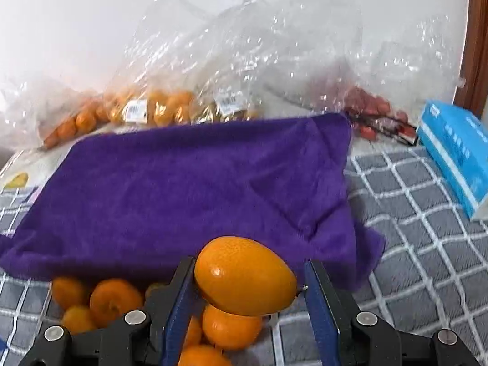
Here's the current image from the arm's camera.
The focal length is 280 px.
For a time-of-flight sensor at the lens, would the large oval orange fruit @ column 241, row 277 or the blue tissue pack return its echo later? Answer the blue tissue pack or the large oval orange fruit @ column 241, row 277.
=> The blue tissue pack
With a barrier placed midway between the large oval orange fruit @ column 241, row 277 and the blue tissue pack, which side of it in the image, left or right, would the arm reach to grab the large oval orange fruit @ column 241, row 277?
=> Left
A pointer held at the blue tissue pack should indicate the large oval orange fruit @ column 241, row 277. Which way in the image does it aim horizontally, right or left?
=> Left
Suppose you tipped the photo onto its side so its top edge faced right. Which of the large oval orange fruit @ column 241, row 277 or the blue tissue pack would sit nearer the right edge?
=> The blue tissue pack
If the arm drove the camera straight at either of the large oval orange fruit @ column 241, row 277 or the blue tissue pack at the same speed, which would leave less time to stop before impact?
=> The large oval orange fruit
